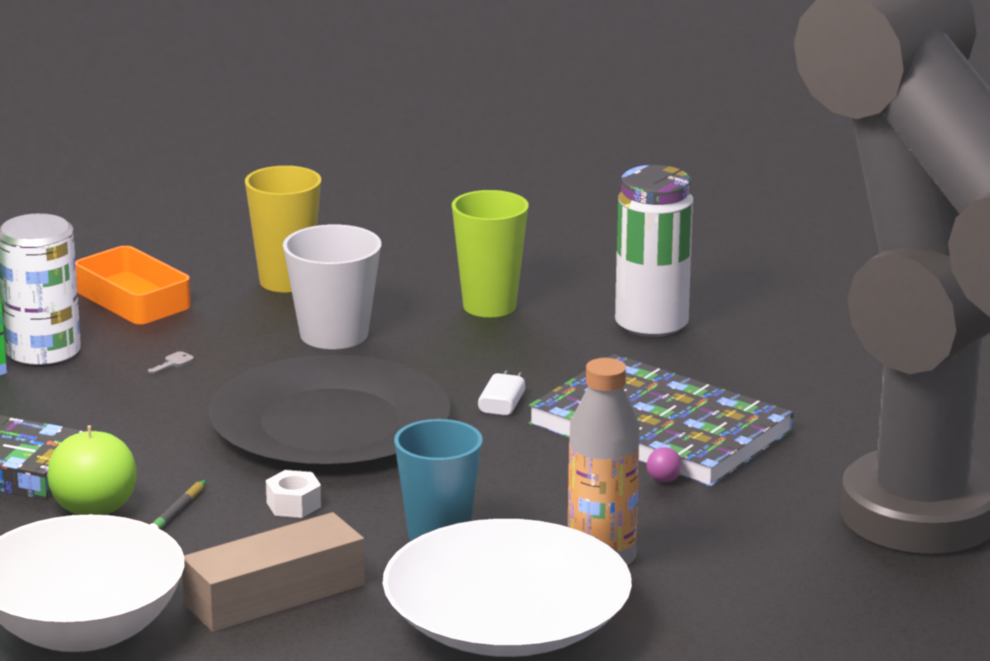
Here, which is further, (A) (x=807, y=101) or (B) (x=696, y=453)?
(A) (x=807, y=101)

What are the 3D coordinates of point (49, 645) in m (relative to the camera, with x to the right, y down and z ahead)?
(-0.322, 0.228, 2.057)

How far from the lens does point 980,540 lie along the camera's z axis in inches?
87.63

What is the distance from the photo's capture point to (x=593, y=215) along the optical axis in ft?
9.285

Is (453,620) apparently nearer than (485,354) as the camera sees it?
Yes

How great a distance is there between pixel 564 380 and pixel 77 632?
23.96 inches

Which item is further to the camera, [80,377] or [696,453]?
[80,377]

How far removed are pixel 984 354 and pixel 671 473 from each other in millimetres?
388

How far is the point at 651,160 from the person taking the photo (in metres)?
2.964

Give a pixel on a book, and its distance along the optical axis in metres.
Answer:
[680, 419], 2.387 metres

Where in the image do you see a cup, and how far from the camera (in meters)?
(280, 216), 2.619 meters

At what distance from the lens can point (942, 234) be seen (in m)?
2.140

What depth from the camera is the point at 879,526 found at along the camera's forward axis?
221.9 cm

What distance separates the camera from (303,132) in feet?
9.945

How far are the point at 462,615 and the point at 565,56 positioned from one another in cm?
124.8

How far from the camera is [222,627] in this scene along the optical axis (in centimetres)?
211.5

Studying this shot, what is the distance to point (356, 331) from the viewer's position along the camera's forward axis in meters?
2.550

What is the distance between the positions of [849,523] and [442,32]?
1.233 m

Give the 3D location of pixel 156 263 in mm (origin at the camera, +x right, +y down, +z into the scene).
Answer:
(-316, -62, 2654)
